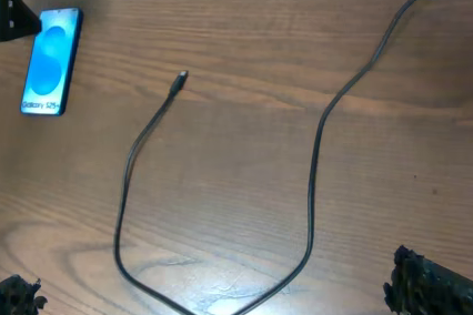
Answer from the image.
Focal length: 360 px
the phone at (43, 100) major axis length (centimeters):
15.0
